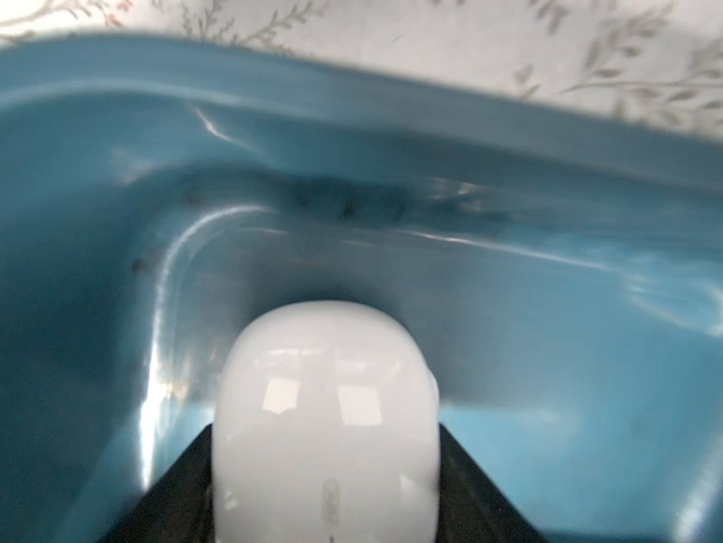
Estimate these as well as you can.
Prompt: please estimate depth for pixel [449, 515]
I need it in centimeters.
Response: 8.0 cm

Prompt: How far back from pixel [207, 353] is pixel [560, 492] along the optical axis? I need it in centimeters.
Response: 3.0 cm

Prompt: Kindly provide the distance between pixel [449, 515] and pixel [150, 468]. I need it in centimeters.
Response: 10.0 cm

Prompt: Depth of pixel [589, 41] from the viewer? I need it in centimeters.
Response: 9.8 cm

